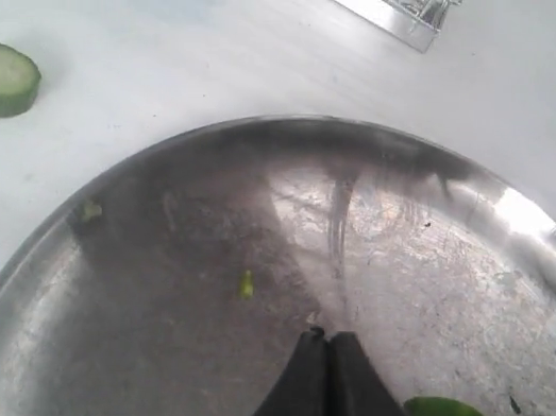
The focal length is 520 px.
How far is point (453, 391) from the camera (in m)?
0.191
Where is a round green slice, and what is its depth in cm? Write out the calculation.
Location: (11, 73)
Opposite edges: (12, 49), (12, 115)
Apparent span = 115 − 49 = 66 px
True span ≈ 2.5 cm
Distance from the camera = focal length × true span ÷ apparent span = 520 × 2.5 ÷ 66 = 19.7 cm
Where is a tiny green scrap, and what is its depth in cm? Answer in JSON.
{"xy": [247, 281], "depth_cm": 18.6}
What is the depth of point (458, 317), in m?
0.211
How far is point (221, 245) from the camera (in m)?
0.190
